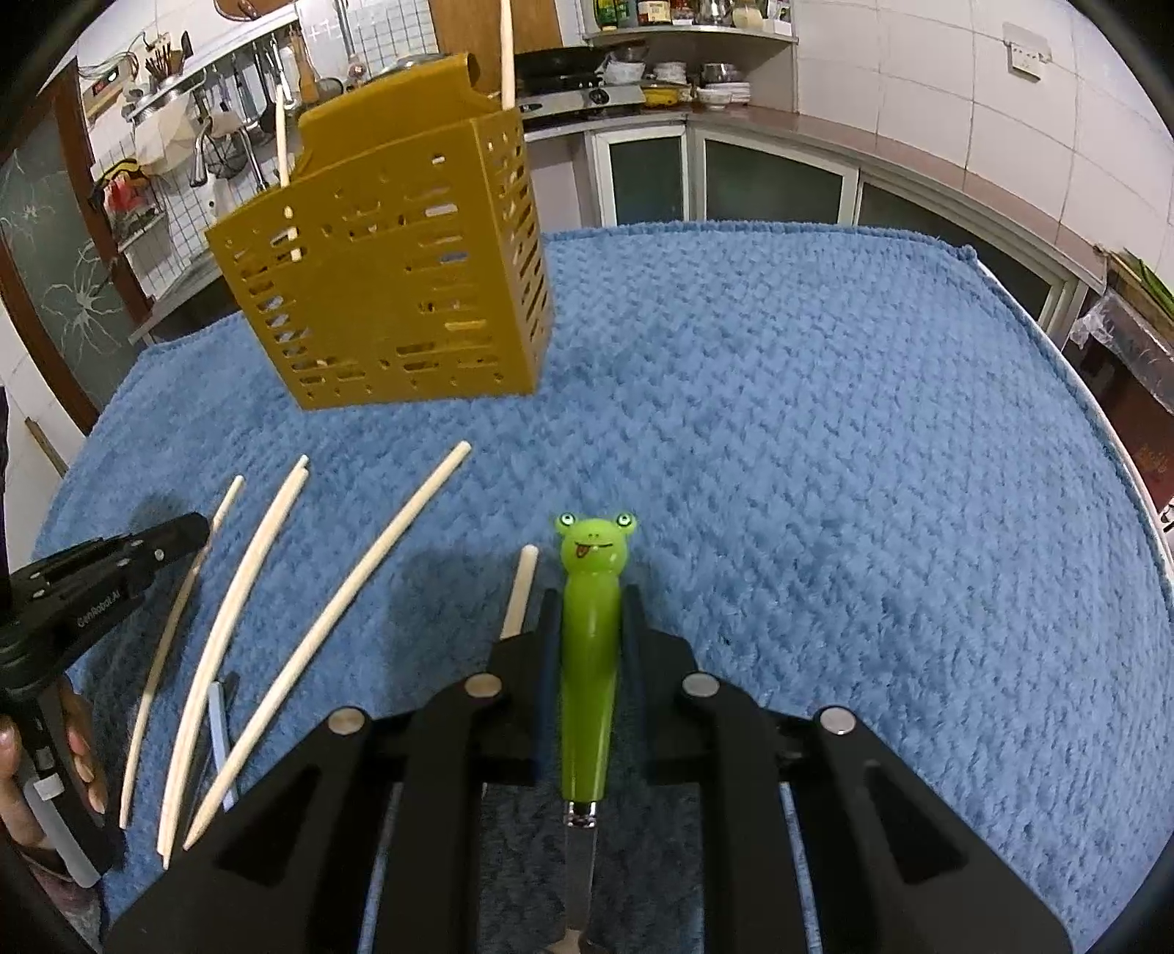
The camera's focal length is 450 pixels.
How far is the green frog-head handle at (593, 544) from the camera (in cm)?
11.8
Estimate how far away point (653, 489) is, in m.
0.171
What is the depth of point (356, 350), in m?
0.195
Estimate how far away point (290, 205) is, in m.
0.131
